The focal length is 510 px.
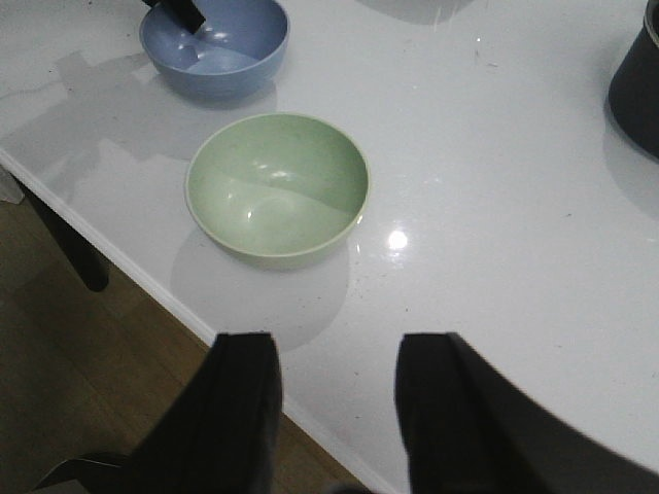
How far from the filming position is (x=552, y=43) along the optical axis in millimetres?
557

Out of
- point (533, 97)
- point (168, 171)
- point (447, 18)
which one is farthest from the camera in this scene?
point (447, 18)

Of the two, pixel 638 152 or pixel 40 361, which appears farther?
pixel 40 361

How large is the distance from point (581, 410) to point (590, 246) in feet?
0.45

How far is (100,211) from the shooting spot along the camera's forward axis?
0.42 m

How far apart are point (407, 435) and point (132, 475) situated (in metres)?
0.05

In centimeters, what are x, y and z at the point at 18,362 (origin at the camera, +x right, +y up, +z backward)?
(-67.3, -27.9, -111.7)

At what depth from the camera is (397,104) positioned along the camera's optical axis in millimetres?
497

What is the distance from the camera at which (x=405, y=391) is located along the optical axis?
100 millimetres

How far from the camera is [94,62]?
1.687 feet

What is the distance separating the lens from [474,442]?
0.08 meters

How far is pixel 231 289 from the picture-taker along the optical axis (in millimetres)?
382

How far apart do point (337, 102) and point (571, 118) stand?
22.7 cm

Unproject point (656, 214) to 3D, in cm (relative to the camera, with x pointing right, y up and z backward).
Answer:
(28.0, 1.7, -43.3)

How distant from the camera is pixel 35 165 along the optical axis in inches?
17.33

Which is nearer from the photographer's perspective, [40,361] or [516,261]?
[516,261]

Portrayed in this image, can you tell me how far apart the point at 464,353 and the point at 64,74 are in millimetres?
525

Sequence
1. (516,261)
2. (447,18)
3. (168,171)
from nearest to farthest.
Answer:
(516,261) → (168,171) → (447,18)

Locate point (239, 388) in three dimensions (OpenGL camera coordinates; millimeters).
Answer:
(-16, -28, -92)

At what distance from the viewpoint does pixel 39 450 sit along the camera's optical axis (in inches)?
40.31

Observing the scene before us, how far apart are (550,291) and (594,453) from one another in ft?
1.13

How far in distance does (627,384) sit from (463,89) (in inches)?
11.99

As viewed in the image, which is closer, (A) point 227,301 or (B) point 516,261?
(A) point 227,301
